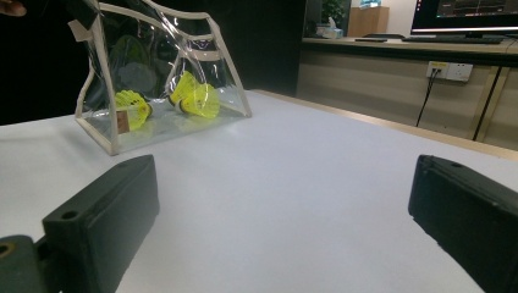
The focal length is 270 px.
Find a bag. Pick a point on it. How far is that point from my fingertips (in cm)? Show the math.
Where the fingertips would meet: at (279, 166), depth: about 11.2 cm
Bag: at (163, 92), depth: about 46.1 cm
Ahead = object depth - fingertip depth = 46.1 - 11.2 = 34.9 cm
Right of the fingertips: about -17.4 cm
Down from the fingertips: about -10.4 cm
Total distance = sqrt(ahead^2 + right^2 + down^2) = sqrt(34.9^2 + (-17.4)^2 + (-10.4)^2) = 40.4 cm
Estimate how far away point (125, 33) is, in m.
0.39
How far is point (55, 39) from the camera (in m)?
0.67
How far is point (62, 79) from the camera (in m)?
0.71
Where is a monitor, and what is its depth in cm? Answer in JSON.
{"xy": [473, 18], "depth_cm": 121.8}
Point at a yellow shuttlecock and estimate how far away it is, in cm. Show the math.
Position in the image: (133, 109)
Opposite edges: (132, 92), (136, 128)
Apparent size = sqrt((136 - 132)^2 + (128 - 92)^2) = 36 px
Actual size: about 5.8 cm
Distance = focal length * actual size / apparent size = 270 * 5.8 / 36 = 43.5 cm
